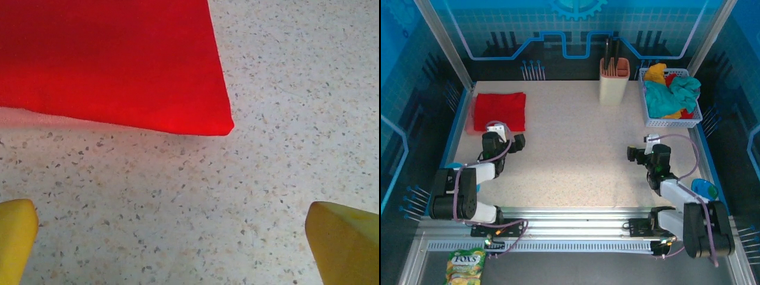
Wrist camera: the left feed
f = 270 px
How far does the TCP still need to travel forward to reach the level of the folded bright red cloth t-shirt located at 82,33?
10.0 centimetres in the pointing direction.
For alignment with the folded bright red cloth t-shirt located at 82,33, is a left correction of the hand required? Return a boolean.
true
